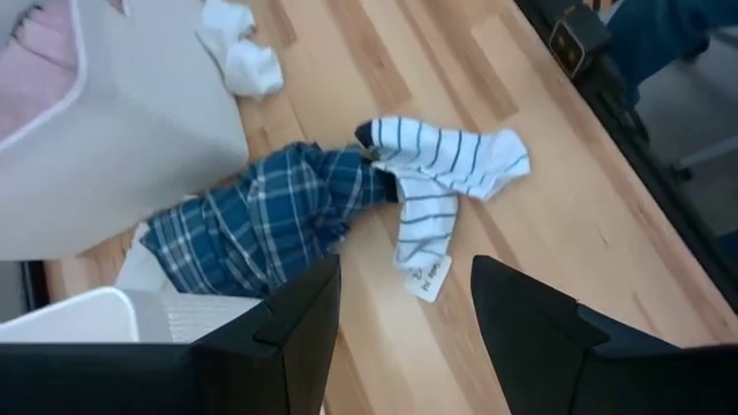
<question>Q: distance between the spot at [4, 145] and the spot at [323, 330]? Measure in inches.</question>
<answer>12.7</answer>
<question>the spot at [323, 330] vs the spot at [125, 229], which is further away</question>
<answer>spot at [125, 229]</answer>
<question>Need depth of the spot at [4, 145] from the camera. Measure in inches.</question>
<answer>10.5</answer>
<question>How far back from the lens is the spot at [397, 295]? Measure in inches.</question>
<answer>15.1</answer>
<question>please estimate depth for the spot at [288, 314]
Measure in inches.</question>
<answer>2.8</answer>
